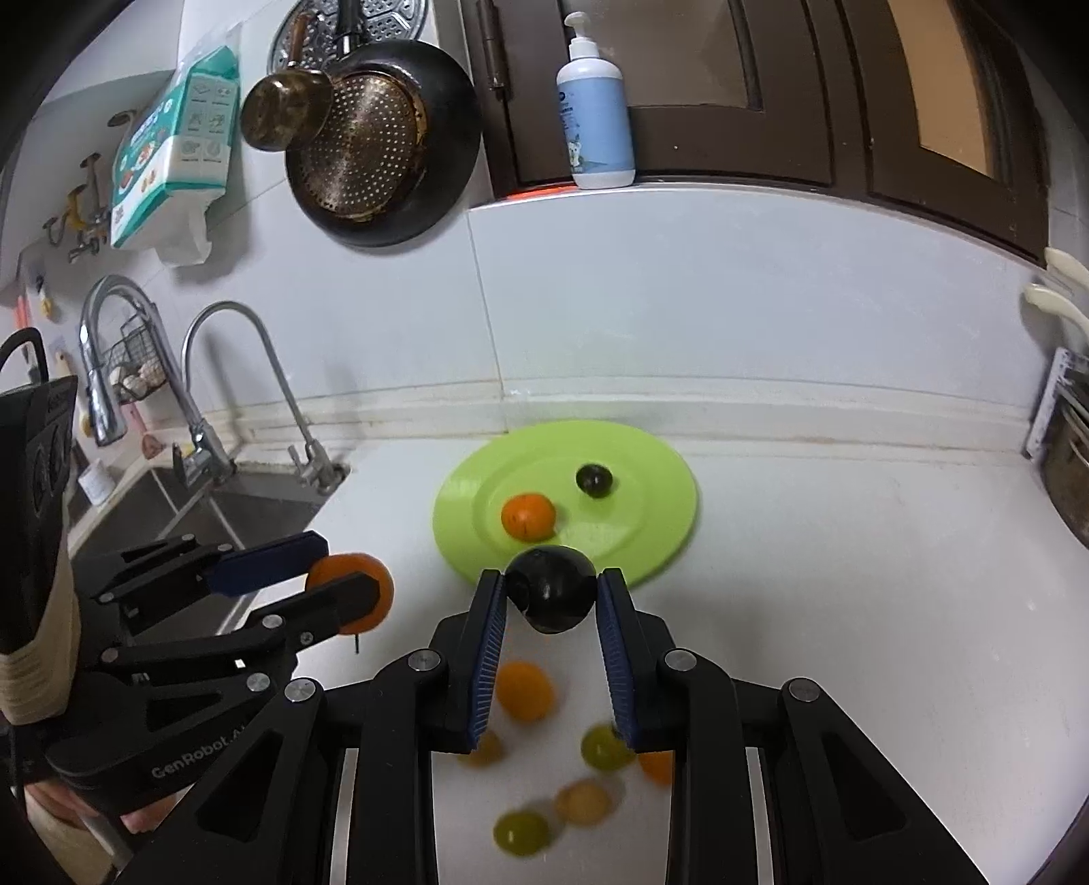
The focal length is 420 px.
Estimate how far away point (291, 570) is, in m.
0.15
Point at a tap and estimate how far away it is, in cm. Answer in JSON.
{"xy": [319, 471], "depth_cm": 44.2}
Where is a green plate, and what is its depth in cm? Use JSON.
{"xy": [633, 529], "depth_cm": 31.4}
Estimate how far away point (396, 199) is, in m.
0.30
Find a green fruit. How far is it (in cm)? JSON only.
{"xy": [603, 748], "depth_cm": 17.5}
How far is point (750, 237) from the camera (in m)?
0.29
